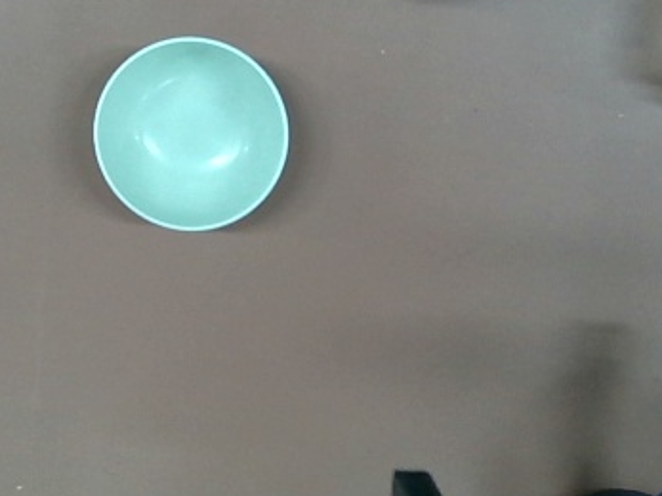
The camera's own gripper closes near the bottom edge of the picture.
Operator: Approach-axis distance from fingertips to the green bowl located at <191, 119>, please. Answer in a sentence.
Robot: In the gripper's forward direction, the gap from the tips to the green bowl located at <191, 119> measures 40.2 cm.
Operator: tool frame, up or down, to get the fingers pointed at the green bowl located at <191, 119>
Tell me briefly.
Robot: Move up.
